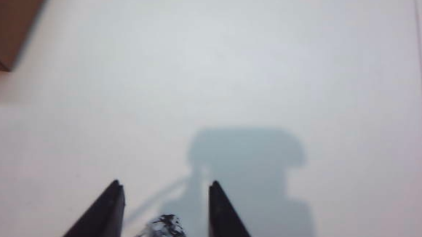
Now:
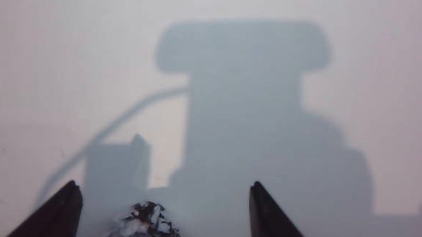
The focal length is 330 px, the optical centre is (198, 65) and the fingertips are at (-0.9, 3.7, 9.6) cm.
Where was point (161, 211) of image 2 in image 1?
[177, 219]
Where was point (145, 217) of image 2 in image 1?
[167, 220]
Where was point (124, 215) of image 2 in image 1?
[155, 220]
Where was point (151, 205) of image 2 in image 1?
[172, 215]
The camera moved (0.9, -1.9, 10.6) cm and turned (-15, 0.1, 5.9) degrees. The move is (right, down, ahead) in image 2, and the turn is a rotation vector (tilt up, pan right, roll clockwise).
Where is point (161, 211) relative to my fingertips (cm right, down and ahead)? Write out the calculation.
Same point in image 1: (177, 219)
Lens distortion: small
Corrected for the turn = (177, 219) rotated by (15, -0.1, -5.9) degrees = (189, 125)
Parallax in y = 125 - 211 = -86 px
Pixels from centre = 125 - 65 = 60 px
Depth = (focal length × move down - pixels from centre × move ahead) / parallax = (330 × (-1.9) - 60 × 10.6) / (-86) = (-627 - 636) / (-86) = -1263 / (-86) = 14.7 cm
Right of the camera = (x - centre x) × depth / focal length = (161 - 198) × 14.7 / 330 = -1.6 cm
Down from the camera = (y - centre y) × depth / focal length = (211 - 65) × 14.7 / 330 = 6.5 cm
Offset = (right, down, depth) - fingertips = (-1.6, 6.5, 14.7) - (-0.9, 3.7, 9.6) = (-0.7, 2.8, 5.1) cm
Would closing now pinch that exact spot? no
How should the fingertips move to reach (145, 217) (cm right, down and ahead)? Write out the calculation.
Same point in image 1: (167, 220)
Lens distortion: small
Corrected for the turn = (167, 220) rotated by (15, -0.1, -5.9) degrees = (180, 126)
Parallax in y = 126 - 217 = -91 px
Pixels from centre = 126 - 65 = 61 px
Depth = (focal length × move down - pixels from centre × move ahead) / parallax = (330 × (-1.9) - 61 × 10.6) / (-91) = (-627 - 646.6) / (-91) = -1273.6 / (-91) = 14.0 cm
Right of the camera = (x - centre x) × depth / focal length = (145 - 198) × 14.0 / 330 = -2.2 cm
Down from the camera = (y - centre y) × depth / focal length = (217 - 65) × 14.0 / 330 = 6.4 cm
Offset = (right, down, depth) - fingertips = (-2.2, 6.4, 14.0) - (-0.9, 3.7, 9.6) = (-1.3, 2.7, 4.4) cm
Would closing now pinch that exact spot? no
